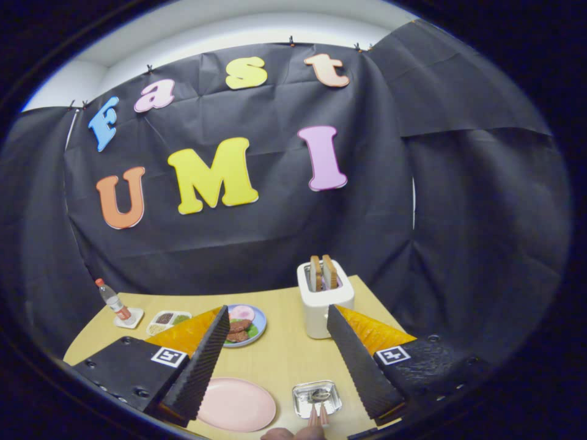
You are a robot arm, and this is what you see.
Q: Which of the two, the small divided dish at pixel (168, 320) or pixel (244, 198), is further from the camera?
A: pixel (244, 198)
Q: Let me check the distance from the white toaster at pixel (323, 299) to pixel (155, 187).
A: 78.1 cm
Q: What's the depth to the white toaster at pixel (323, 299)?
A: 37.7 cm
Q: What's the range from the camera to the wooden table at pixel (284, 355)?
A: 36.9 cm
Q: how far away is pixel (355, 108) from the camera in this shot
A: 66.8 cm
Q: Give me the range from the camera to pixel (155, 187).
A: 66.4 cm
